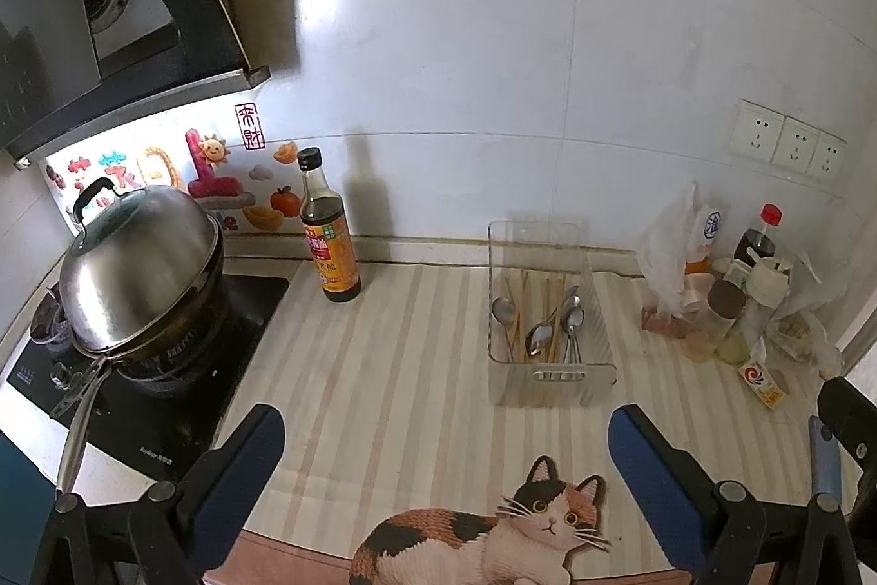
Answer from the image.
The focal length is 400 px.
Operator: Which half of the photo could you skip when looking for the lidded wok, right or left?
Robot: right
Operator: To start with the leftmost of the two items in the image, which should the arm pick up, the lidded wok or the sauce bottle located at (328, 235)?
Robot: the lidded wok
